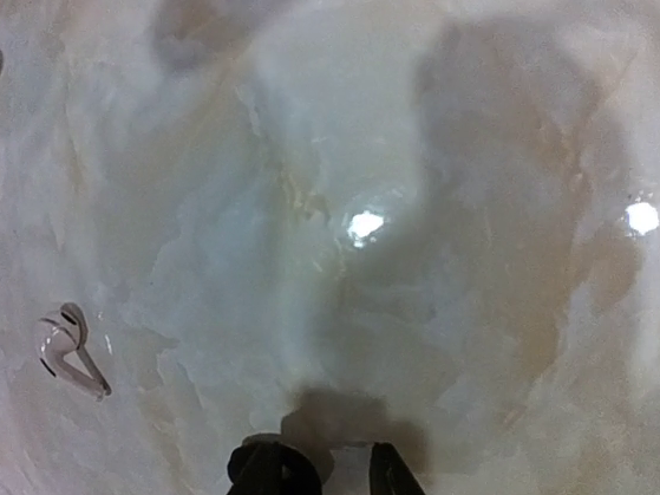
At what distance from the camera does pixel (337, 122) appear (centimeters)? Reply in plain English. From where the picture was taken, pixel (337, 122) is about 8.3 cm away.
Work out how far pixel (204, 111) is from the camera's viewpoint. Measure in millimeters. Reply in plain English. From the viewpoint of this photo, pixel (204, 111) is 90 mm away.
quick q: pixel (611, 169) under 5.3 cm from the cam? no
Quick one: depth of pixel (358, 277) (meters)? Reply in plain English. Looking through the camera, pixel (358, 277) is about 0.087 m away.
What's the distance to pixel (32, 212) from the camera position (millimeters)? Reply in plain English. The range from the camera to pixel (32, 212) is 112 mm.
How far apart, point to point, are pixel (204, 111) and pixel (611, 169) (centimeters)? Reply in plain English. The estimated distance from pixel (611, 169) to pixel (204, 111) is 9.3 cm.
